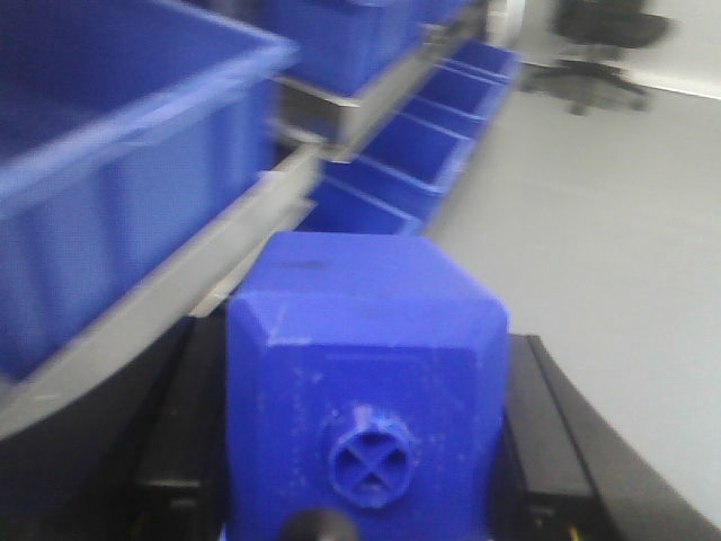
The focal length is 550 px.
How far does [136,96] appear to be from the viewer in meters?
0.648

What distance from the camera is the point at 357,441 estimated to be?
8.0 centimetres

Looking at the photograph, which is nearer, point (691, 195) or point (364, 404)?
point (364, 404)

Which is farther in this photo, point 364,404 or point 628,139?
point 628,139

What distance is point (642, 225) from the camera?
1.874 metres

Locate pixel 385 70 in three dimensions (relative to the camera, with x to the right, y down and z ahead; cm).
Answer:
(6.7, -30.1, 96.2)

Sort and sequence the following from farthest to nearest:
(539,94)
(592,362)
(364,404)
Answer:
(539,94) > (592,362) > (364,404)

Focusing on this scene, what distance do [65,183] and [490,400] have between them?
0.332m

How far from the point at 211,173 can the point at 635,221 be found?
5.710ft

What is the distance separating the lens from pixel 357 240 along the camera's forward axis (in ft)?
0.519

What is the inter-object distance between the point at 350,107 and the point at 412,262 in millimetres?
753

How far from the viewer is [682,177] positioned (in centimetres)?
213.1

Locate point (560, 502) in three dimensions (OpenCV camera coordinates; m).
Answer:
(0.028, 0.034, 0.073)

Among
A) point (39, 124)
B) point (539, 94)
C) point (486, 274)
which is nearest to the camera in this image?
point (39, 124)

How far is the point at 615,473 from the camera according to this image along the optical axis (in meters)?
0.076

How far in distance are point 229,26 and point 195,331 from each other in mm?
560

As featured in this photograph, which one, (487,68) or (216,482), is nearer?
(216,482)

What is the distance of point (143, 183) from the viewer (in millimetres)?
440

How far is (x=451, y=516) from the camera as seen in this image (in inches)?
3.42

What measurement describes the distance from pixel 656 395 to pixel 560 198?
87.3 centimetres

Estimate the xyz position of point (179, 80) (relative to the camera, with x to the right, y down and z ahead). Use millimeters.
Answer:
(-187, -184, 626)

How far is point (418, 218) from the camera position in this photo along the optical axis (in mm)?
1398

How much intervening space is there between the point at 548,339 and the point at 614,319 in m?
0.208
